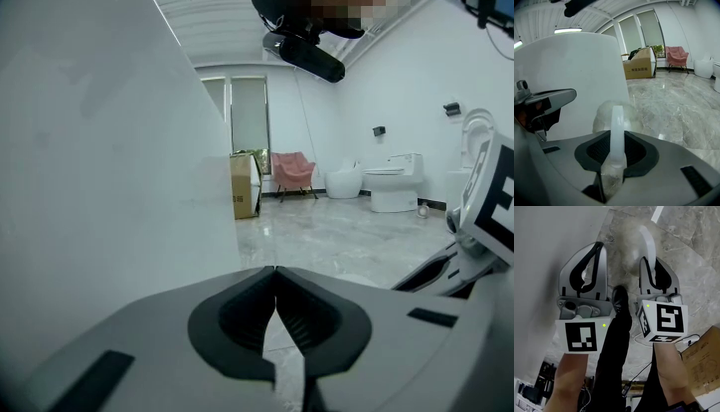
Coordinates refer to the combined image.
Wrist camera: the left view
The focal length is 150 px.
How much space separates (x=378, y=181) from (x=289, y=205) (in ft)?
3.690

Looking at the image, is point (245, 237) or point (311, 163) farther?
point (311, 163)

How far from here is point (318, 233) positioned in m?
0.992

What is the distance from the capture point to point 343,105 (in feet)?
7.705

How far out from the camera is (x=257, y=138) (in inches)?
111.64

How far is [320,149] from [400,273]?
2.775 m

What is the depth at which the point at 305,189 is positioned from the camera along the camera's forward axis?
9.352 ft

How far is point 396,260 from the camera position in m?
0.520

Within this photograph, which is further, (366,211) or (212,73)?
(212,73)

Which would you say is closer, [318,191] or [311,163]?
[311,163]

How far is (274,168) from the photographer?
237.6 cm

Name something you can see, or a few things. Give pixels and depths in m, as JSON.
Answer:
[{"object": "white toilet", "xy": [396, 185], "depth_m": 1.090}]

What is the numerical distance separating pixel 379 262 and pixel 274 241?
600 mm

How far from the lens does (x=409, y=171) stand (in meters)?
1.047

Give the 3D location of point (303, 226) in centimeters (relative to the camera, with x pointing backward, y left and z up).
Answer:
(-115.8, -37.0, -16.7)

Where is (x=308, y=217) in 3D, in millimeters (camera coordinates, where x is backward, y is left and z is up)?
(-1388, -494, -116)

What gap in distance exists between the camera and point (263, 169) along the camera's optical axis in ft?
9.742

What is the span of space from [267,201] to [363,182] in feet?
5.628
